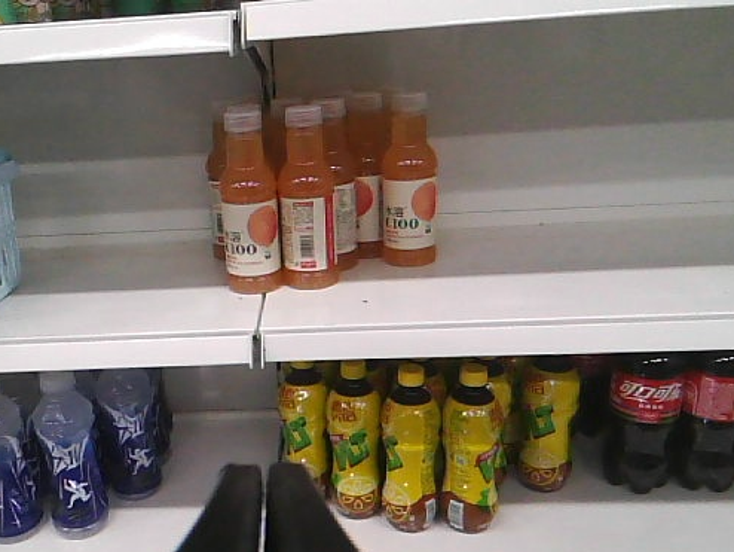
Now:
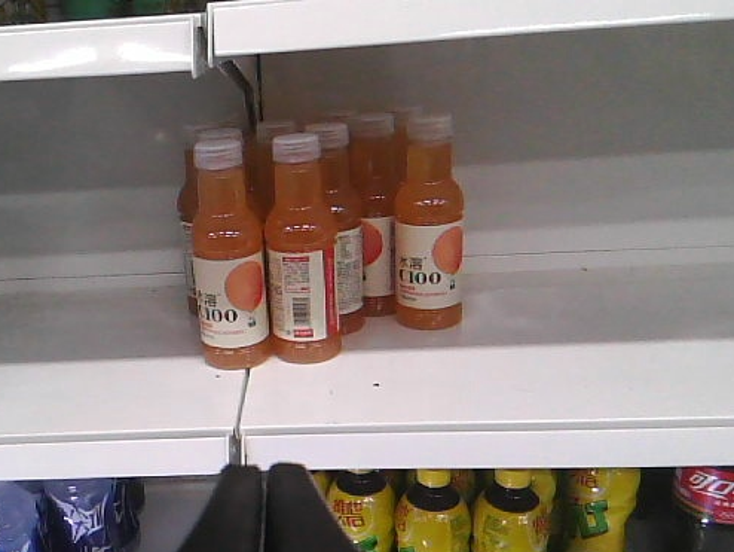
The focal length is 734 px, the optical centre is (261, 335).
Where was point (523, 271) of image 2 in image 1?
[491, 226]
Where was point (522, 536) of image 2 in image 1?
[480, 425]
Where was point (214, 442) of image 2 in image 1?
[239, 339]
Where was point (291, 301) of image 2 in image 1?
[299, 238]
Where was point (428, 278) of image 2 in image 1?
[408, 224]
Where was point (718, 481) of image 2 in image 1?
[641, 387]
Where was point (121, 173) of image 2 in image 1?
[157, 144]
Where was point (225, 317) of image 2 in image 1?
[246, 251]
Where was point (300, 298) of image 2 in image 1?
[306, 235]
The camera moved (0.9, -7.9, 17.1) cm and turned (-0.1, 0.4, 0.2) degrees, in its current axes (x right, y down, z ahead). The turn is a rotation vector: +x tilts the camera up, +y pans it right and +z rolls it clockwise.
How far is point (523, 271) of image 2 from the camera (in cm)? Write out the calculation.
Same point in image 1: (491, 226)
Lens distortion: small
Without the rotation = (491, 226) rotated by (0.1, -0.4, -0.2) degrees = (485, 224)
Disparity in y = 224 − 271 = -47 px
Pixels from centre = 224 − 335 = -111 px
Depth = (focal length × move down − pixels from centre × move ahead) ÷ disparity = (734 × (-7.9) − (-111) × 17.1) ÷ (-47) = (-5798.6 − (-1898.1)) ÷ (-47) = -3900.5 ÷ (-47) = 83.0 cm
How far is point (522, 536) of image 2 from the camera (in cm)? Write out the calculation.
Same point in image 1: (480, 425)
Lens distortion: small
Without the rotation = (480, 425) rotated by (0.1, -0.4, -0.2) degrees = (475, 423)
Disparity in y = 423 − 536 = -113 px
Pixels from centre = 423 − 335 = 88 px
Depth = (focal length × move down − pixels from centre × move ahead) ÷ disparity = (734 × (-7.9) − 88 × 17.1) ÷ (-113) = (-5798.6 − 1504.8) ÷ (-113) = -7303.4 ÷ (-113) = 64.6 cm
